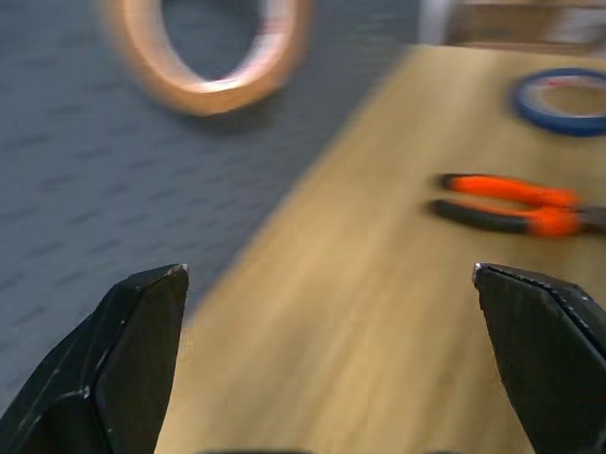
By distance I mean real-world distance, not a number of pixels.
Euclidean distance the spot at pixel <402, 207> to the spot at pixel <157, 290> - 11.5 in
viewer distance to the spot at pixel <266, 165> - 14.0 in
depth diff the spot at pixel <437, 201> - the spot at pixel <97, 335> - 10.8 in
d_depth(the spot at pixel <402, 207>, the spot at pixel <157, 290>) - 10.6 in
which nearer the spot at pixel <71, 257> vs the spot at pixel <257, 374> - the spot at pixel <71, 257>
